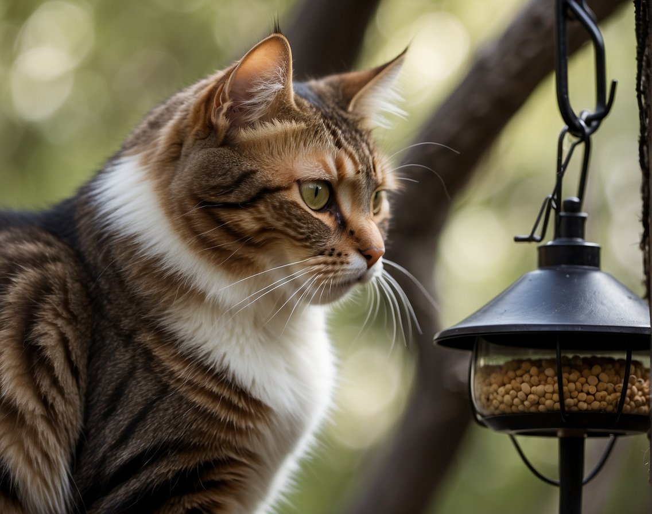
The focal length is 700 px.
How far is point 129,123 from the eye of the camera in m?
7.11

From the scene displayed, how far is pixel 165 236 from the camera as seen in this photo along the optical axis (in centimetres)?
235

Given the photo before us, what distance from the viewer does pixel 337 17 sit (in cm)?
407

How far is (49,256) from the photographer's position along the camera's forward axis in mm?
2416

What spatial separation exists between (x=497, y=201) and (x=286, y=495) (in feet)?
18.3

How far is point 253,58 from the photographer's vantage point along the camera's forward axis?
2.13 meters

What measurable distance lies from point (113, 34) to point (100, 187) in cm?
499

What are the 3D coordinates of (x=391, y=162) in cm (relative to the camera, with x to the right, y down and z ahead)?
(27, -38, 287)

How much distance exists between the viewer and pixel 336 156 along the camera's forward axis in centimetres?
234

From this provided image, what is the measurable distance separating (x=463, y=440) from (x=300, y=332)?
2.21 m

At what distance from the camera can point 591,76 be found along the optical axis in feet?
19.5

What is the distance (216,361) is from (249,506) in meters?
0.55

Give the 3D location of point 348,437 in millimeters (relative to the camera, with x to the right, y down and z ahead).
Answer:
(286, 2338, 9109)

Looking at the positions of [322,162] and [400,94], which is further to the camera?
[400,94]

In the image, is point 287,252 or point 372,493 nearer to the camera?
point 287,252

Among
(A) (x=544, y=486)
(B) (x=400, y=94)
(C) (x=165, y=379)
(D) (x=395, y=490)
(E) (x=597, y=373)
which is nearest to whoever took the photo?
(E) (x=597, y=373)

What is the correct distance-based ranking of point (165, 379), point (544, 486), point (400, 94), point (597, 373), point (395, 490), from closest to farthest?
point (597, 373) → point (165, 379) → point (400, 94) → point (395, 490) → point (544, 486)

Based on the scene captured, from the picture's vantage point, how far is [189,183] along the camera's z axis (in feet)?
7.48

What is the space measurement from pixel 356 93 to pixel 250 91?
26.4 inches

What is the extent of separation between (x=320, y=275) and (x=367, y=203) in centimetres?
35

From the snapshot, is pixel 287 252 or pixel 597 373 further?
pixel 287 252

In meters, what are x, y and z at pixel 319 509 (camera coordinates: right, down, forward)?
(-0.08, 3.55, 9.88)

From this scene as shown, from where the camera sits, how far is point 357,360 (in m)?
8.12
